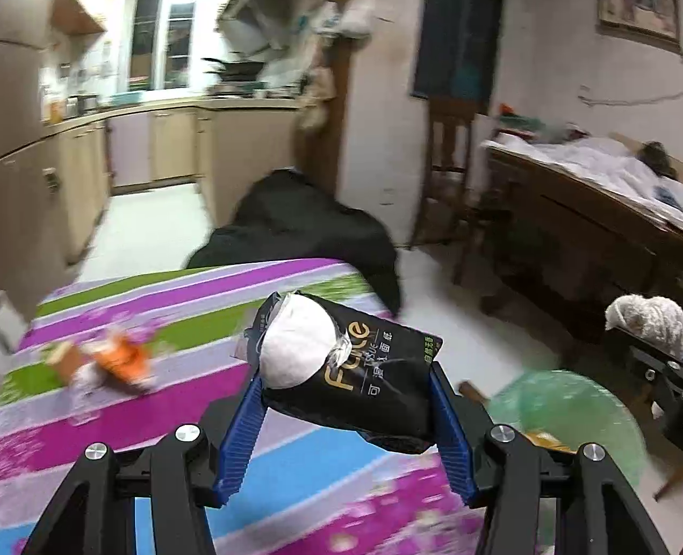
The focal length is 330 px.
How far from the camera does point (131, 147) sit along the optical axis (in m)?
2.350

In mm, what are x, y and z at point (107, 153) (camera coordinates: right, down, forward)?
(-2088, -1110, 2251)

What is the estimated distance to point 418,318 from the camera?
137.0cm

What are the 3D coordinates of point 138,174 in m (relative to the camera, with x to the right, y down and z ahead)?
(-1.851, -0.944, 2.510)

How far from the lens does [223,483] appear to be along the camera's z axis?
0.199ft

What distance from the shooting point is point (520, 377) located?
432 millimetres

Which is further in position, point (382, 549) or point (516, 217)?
point (516, 217)

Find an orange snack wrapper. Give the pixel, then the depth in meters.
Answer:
(120, 358), 0.309 meters

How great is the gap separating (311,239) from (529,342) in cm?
102.8

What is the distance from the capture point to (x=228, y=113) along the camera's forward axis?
140.4cm

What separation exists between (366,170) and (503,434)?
64.97 inches

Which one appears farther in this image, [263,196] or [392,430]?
[263,196]

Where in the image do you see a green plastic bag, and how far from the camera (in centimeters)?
[572,417], 41.4 centimeters

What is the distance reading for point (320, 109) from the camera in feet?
4.618

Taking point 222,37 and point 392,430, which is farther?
point 222,37

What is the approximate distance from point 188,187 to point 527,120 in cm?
272.2

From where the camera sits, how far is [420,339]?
0.115 meters

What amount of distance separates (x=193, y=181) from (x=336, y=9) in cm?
216.3

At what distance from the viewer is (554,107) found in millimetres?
1604
